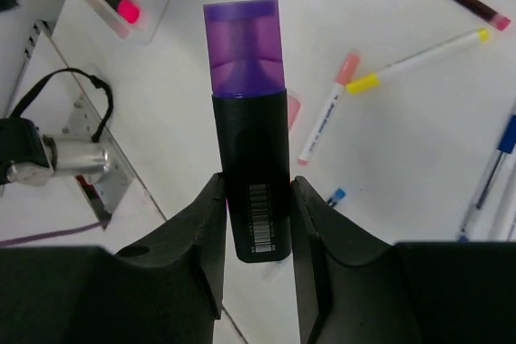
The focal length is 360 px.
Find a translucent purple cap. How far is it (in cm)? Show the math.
Location: (243, 30)
Edge pixels: (240, 1), (248, 97)
Apparent span = sqrt((248 - 240)^2 + (97 - 1)^2) = 96 px
Actual span ≈ 3.2 cm
Distance = focal length * actual span / apparent span = 360 * 3.2 / 96 = 12.0 cm
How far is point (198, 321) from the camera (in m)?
0.068
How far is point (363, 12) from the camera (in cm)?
34.0
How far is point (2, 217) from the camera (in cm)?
81.0
